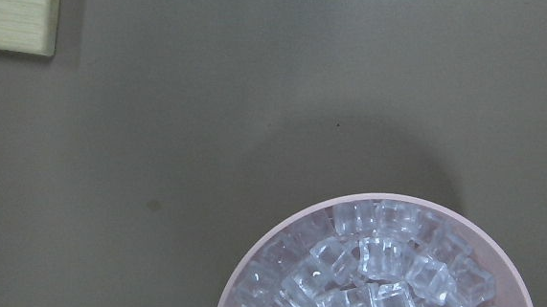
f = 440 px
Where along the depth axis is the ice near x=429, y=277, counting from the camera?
~29 centimetres

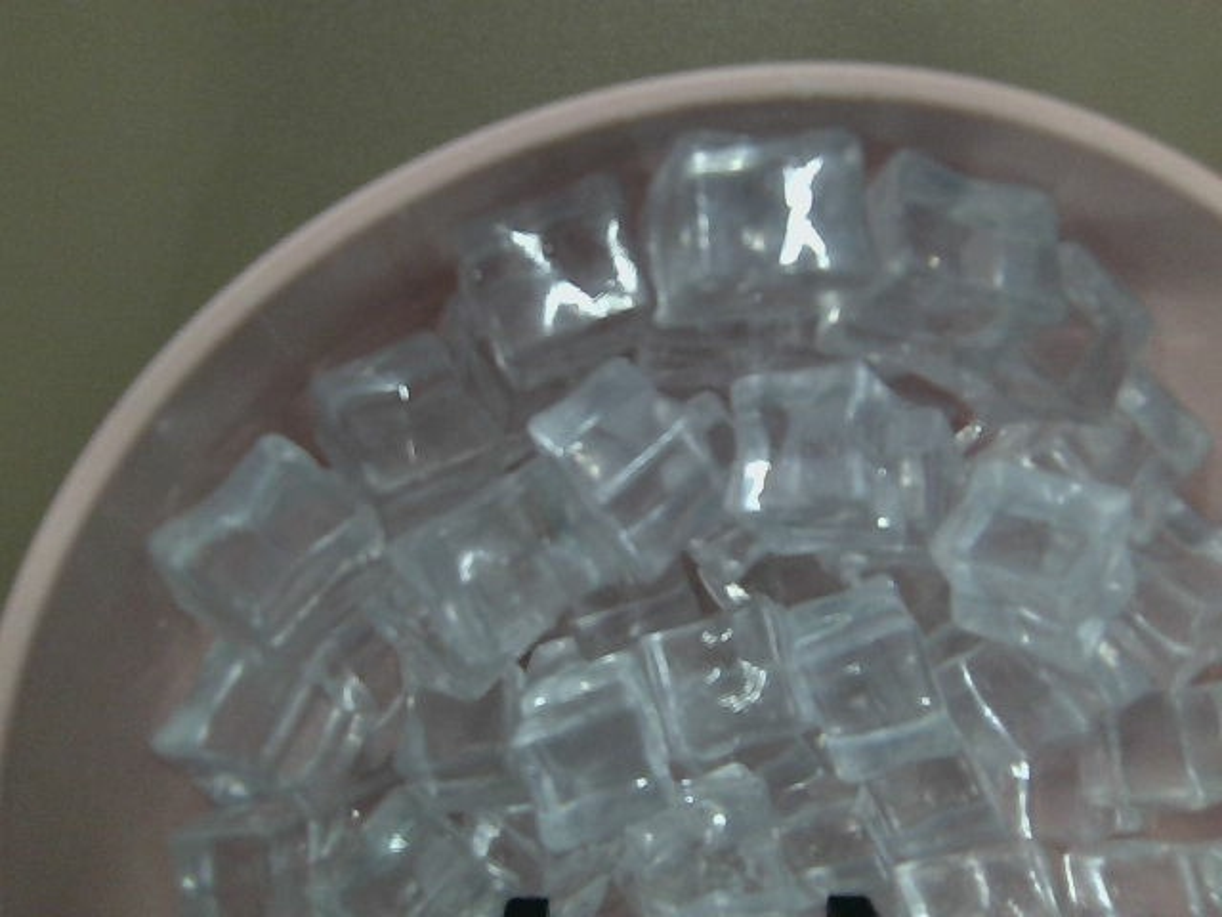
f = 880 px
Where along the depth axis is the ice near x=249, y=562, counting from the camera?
~12 centimetres

